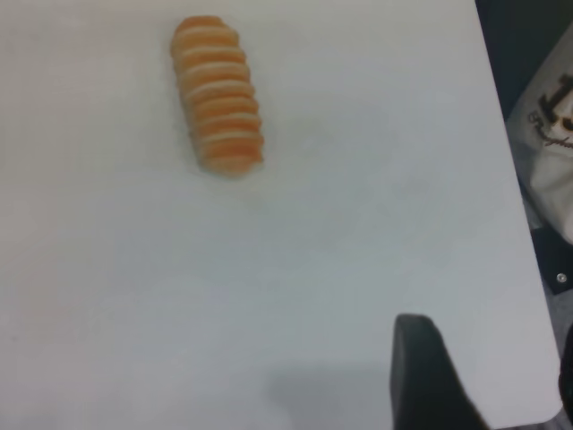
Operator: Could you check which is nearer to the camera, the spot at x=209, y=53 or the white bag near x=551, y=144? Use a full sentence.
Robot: From the camera's viewpoint, the closer of the spot at x=209, y=53 and the white bag near x=551, y=144 is the spot at x=209, y=53.
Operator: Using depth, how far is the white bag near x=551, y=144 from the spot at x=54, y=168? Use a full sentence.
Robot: As the crow flies, the white bag near x=551, y=144 to the spot at x=54, y=168 is 20.4 inches.
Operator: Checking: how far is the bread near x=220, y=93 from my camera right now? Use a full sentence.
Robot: The bread near x=220, y=93 sits 17.9 inches from the camera.
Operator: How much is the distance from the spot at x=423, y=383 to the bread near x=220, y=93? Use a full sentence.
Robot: The estimated distance from the bread near x=220, y=93 to the spot at x=423, y=383 is 15.4 inches.
